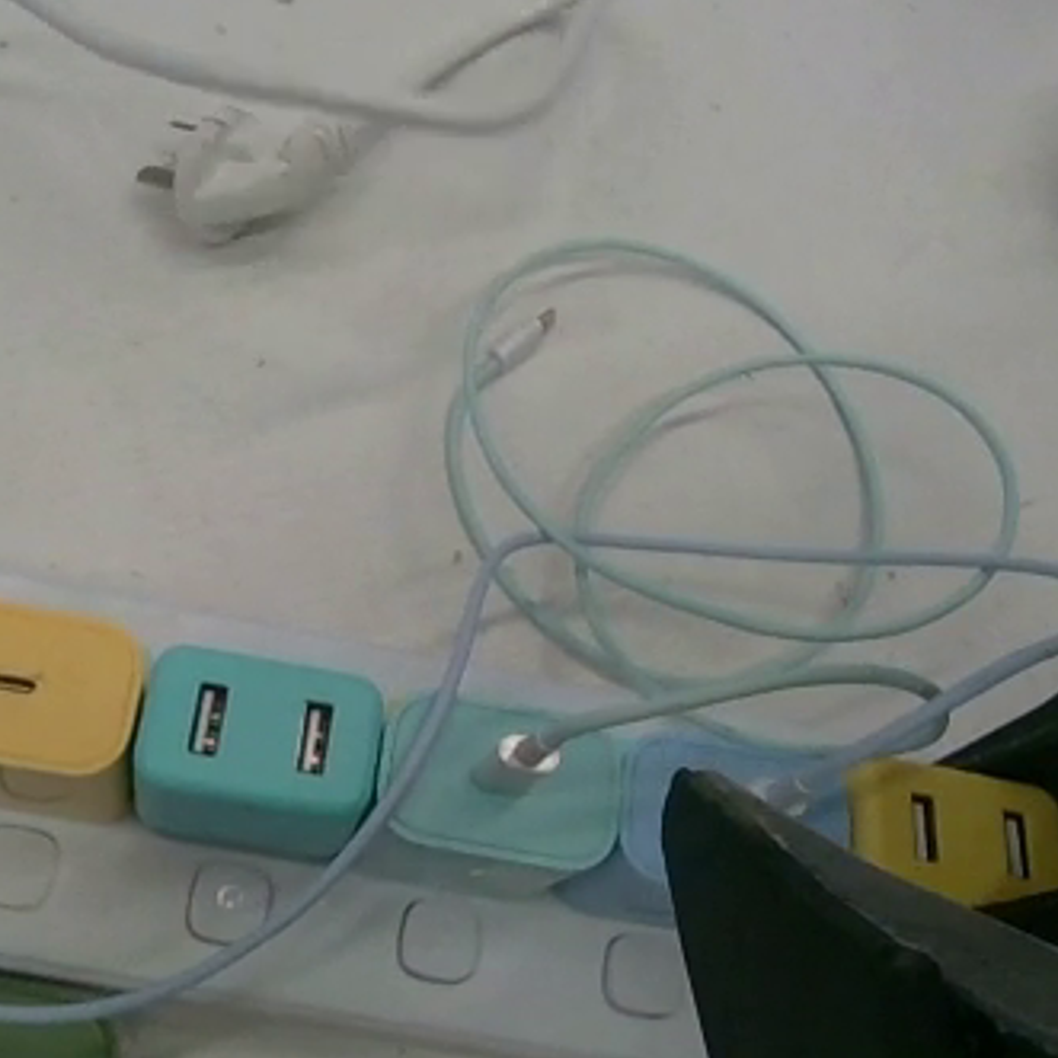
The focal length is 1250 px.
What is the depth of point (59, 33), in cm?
34.7
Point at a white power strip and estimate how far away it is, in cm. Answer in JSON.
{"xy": [541, 982], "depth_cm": 24.3}
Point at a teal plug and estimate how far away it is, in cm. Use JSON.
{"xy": [250, 746], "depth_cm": 21.1}
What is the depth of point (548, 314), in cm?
33.4
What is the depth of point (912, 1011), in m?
0.085
